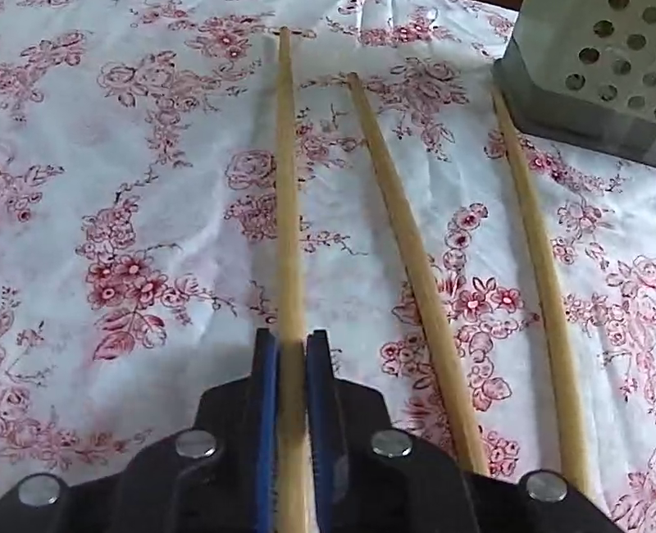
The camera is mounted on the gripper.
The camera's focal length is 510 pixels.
Q1. Find the depth of the point at (x=483, y=127). In cm, please. Number only.
A1. 20.5

Q2. How far is the point at (x=639, y=460) to the point at (x=617, y=15)? In cm, please. Number only.
A2. 16.1

Q3. What's the distance from my viewpoint to the point at (x=639, y=460)? In cm, please. Number only.
A3. 12.8

Q4. Find the distance between the point at (x=642, y=38) and the camera. In cm, please. Number only.
A4. 16.3

